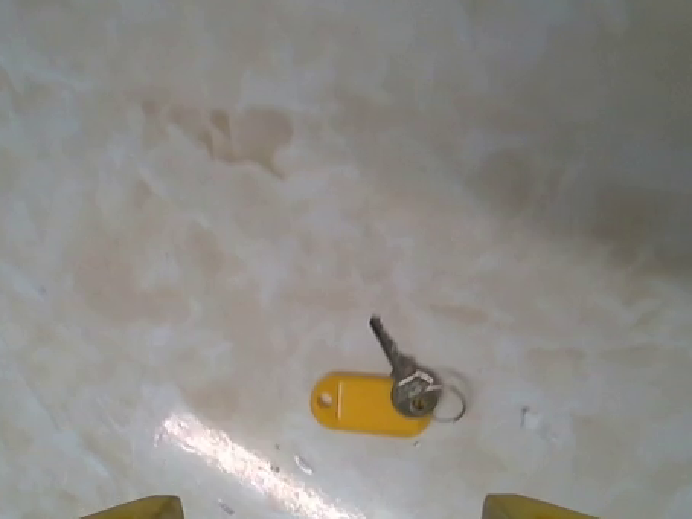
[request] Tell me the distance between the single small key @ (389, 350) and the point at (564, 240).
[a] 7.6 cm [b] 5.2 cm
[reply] [a] 7.6 cm
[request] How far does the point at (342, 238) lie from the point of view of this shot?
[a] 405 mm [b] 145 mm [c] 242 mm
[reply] [c] 242 mm
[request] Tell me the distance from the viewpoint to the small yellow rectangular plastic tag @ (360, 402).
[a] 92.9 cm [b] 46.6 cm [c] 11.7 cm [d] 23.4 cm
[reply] [d] 23.4 cm
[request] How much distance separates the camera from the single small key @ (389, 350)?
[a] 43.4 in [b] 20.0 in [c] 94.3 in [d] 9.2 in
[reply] [d] 9.2 in
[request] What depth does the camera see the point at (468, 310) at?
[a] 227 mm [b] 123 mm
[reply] [a] 227 mm
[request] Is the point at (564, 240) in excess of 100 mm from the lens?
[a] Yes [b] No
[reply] [a] Yes
